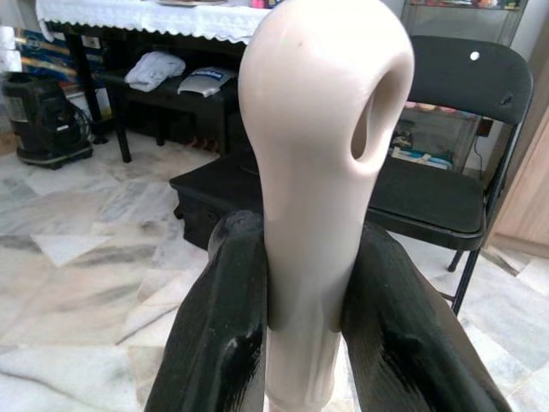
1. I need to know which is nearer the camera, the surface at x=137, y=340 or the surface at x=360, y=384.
the surface at x=360, y=384
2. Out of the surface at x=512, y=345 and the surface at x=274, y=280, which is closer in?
the surface at x=274, y=280
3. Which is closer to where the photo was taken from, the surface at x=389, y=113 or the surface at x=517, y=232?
the surface at x=389, y=113
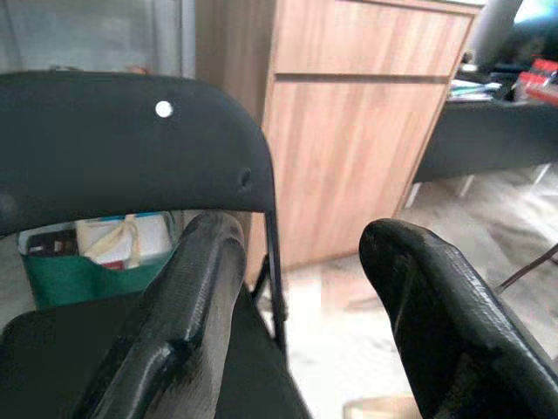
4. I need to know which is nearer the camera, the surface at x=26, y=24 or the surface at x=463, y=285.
the surface at x=463, y=285
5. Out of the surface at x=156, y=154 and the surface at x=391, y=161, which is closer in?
the surface at x=156, y=154
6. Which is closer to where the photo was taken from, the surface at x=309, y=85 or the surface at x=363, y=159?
the surface at x=309, y=85
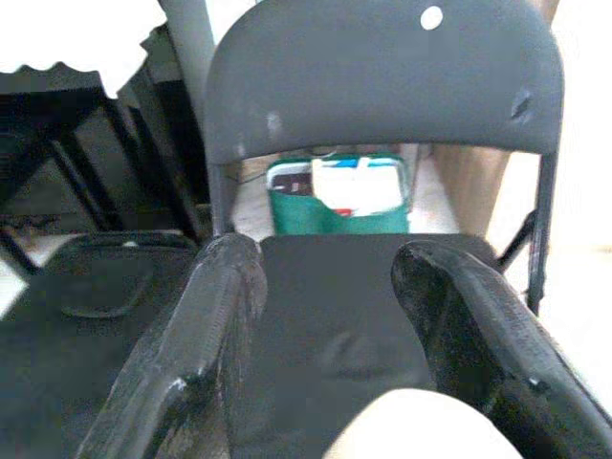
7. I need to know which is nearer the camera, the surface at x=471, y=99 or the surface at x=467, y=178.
the surface at x=471, y=99
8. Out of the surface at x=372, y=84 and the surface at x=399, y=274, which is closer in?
the surface at x=399, y=274
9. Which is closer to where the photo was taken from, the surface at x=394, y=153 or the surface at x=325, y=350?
the surface at x=325, y=350
